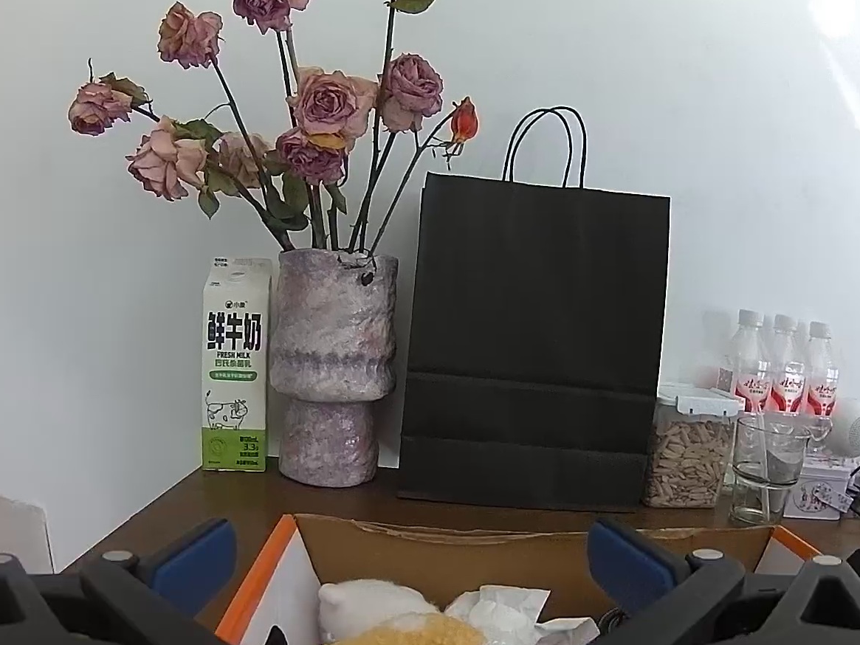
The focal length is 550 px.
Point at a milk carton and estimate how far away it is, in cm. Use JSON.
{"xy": [235, 364], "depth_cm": 55.9}
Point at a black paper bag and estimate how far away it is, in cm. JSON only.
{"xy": [535, 350], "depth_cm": 52.4}
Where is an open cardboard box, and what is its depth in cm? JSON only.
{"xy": [455, 536], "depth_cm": 31.0}
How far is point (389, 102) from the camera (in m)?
0.44
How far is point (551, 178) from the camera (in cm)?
58.1
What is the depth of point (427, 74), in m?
0.43
